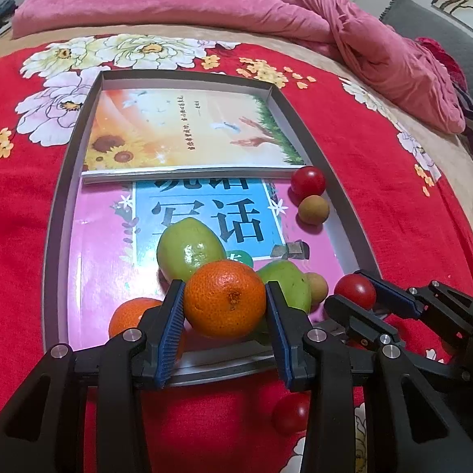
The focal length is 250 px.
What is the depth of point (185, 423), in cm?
11.4
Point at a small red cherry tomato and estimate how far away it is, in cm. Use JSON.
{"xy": [353, 286], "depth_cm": 14.8}
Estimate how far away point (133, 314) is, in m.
0.107
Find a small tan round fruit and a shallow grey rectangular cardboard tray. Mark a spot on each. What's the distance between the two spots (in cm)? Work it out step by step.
Small tan round fruit: pixel (312, 209), depth ≈ 20.2 cm
Shallow grey rectangular cardboard tray: pixel (245, 358), depth ≈ 14.0 cm
Difference in the image plane ≈ 11.3 cm
Depth difference = 20.2 - 14.0 = 6.2 cm
Total distance = sqrt(difference in the image plane^2 + depth difference^2) = sqrt(11.3^2 + 6.2^2) = 12.9 cm
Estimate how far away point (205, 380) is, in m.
0.104
